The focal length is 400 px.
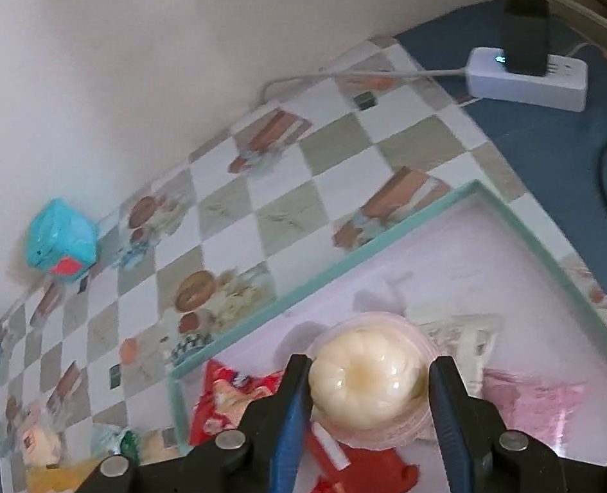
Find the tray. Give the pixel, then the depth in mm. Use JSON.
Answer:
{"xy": [531, 296], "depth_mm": 232}

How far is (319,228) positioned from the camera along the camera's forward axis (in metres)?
0.342

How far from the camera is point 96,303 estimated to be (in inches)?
17.80

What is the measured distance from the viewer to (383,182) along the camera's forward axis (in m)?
0.334

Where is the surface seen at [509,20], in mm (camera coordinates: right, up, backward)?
(159, 188, -252)

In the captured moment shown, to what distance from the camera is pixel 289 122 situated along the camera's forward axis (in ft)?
1.412

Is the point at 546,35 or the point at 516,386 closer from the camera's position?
the point at 516,386

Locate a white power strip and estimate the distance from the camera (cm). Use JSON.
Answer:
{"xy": [527, 79], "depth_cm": 29.0}

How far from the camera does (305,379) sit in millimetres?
107

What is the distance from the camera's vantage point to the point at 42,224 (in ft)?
1.460

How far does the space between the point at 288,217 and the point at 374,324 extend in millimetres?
248

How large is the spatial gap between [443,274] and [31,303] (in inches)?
24.88

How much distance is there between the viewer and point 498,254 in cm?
25.7

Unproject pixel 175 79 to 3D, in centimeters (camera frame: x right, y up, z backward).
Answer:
(-15.8, 19.6, -42.4)

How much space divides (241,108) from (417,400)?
446 mm

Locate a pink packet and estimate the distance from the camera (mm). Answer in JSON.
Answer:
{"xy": [534, 404], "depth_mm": 173}

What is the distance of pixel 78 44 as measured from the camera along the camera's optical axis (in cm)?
35.2

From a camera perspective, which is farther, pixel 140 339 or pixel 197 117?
pixel 197 117

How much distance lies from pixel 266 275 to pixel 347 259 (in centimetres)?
9.1

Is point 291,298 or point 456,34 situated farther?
point 456,34
